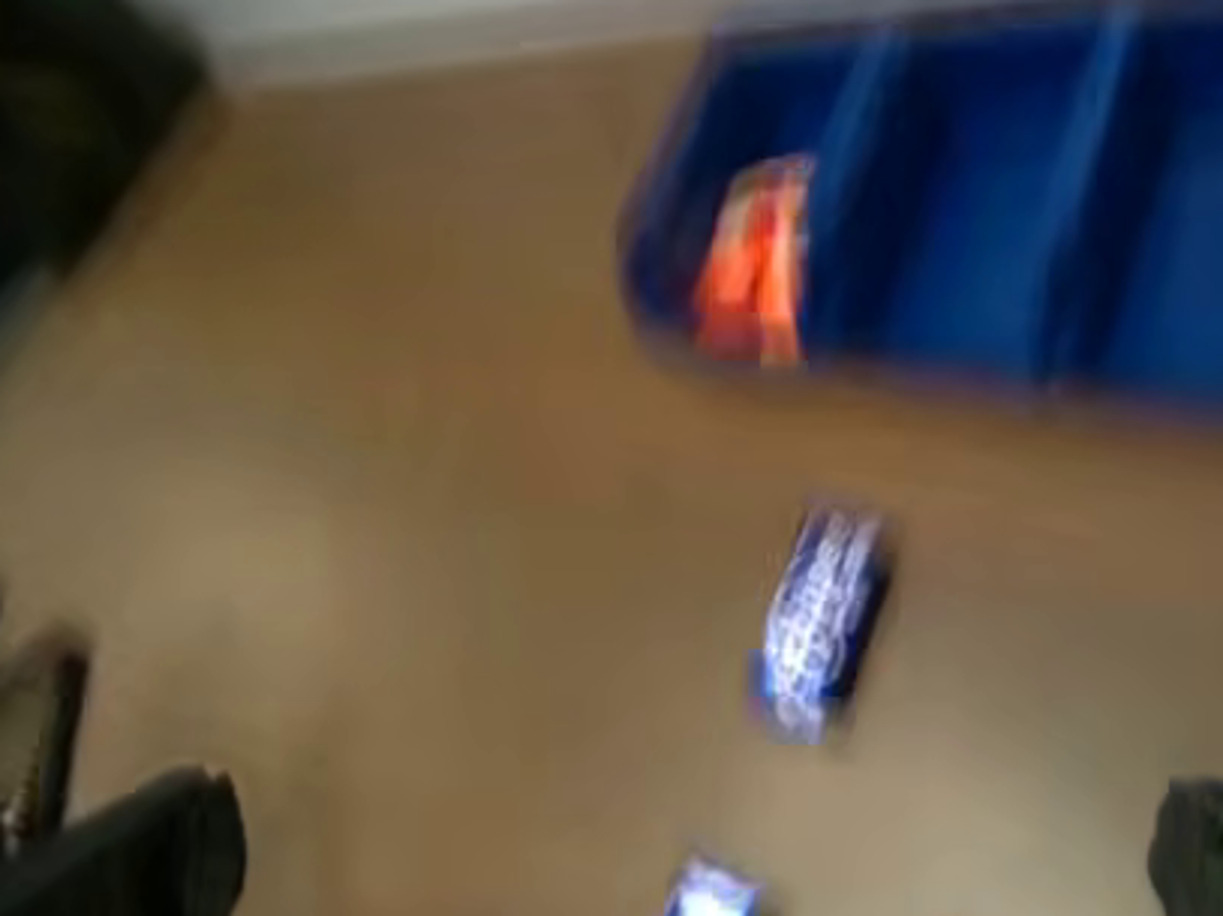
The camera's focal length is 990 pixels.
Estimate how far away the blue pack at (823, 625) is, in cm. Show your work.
True size ≈ 4.1 cm
Opposite edges: (770, 607), (867, 640)
Size in pixels = √((867 - 770)² + (640 - 607)²) = 102 px
Distance = focal length × true size / size in pixels = 990 × 4.1 / 102 = 39.8 cm
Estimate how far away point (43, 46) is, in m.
0.876
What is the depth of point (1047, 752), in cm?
35.5
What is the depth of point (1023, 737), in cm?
36.0
